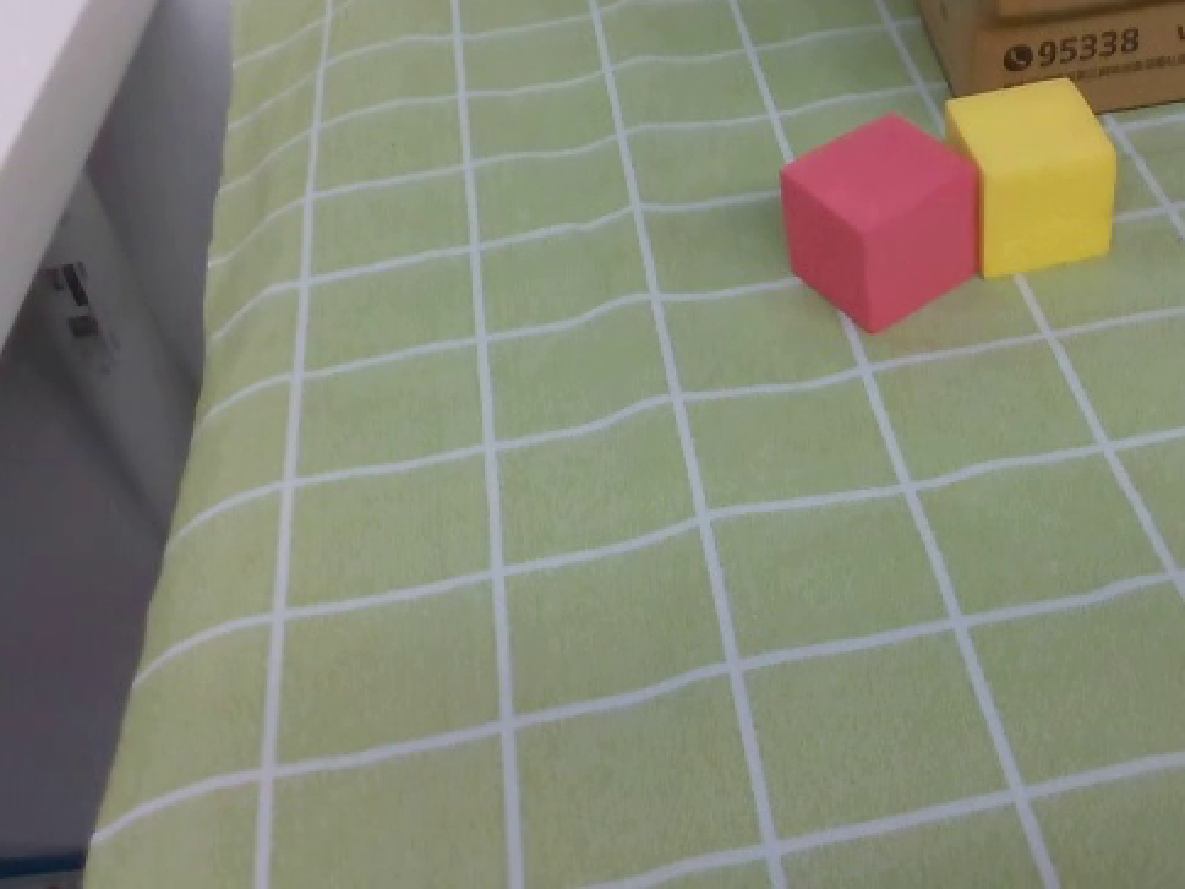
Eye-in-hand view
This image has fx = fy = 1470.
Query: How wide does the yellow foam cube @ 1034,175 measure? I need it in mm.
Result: 36 millimetres, roughly.
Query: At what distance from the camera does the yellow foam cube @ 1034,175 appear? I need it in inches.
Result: It's about 15.2 inches away.
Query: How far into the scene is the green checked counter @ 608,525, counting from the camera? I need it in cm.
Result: Maybe 35.1 centimetres.
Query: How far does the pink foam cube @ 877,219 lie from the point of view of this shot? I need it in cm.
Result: About 37.2 centimetres.
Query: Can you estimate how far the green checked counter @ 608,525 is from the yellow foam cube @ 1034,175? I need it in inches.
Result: 5.6 inches or so.
